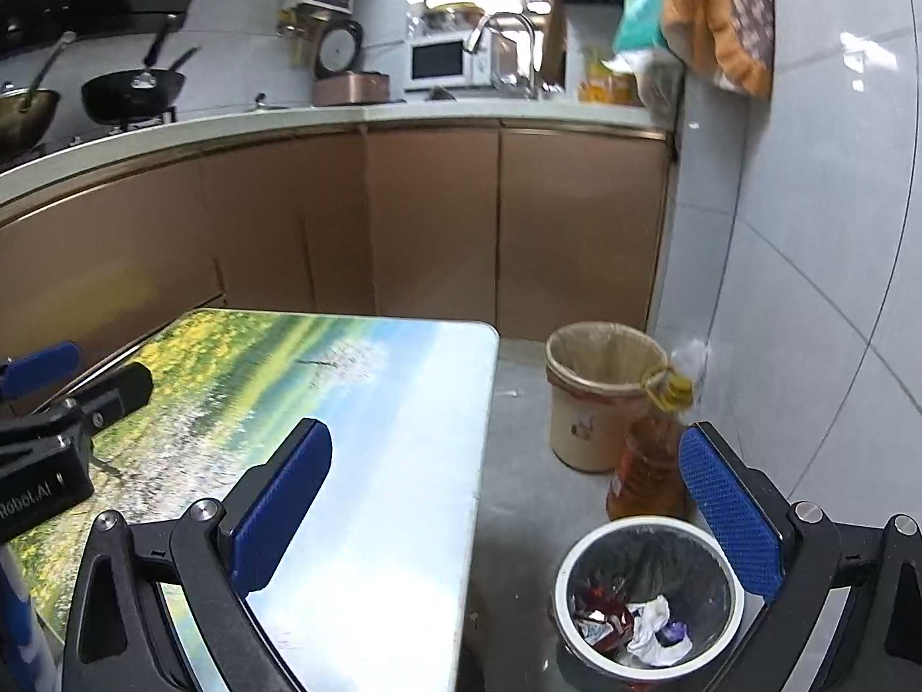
Is the 5 inches opening of the gripper wide enough for the beige bin at (596, 363)? True or false? False
In which horizontal direction must the round bin at (667, 558) be translated to be centred in the frame? left
hey, quick one: if someone slid the beige bin at (596, 363) over to the round bin at (667, 558), would it be getting closer to the camera or farther from it? closer
Assuming the round bin at (667, 558) stays put, should the beige bin at (596, 363) be carried down or up in the picture to reach it? down
